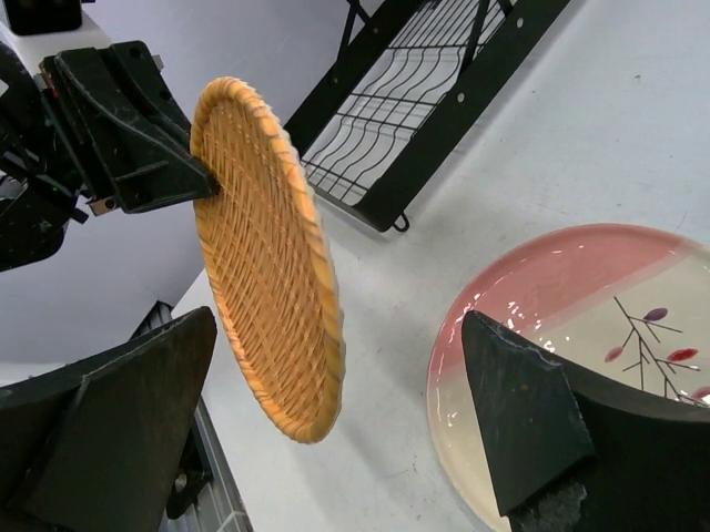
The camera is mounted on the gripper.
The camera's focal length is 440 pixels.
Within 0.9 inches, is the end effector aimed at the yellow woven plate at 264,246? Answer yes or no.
No
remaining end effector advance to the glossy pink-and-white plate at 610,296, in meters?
About 0.082 meters, forward only.
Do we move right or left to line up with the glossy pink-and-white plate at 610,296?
The answer is right.
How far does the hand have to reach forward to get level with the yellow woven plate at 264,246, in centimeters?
7.1 centimeters from the fingertips.
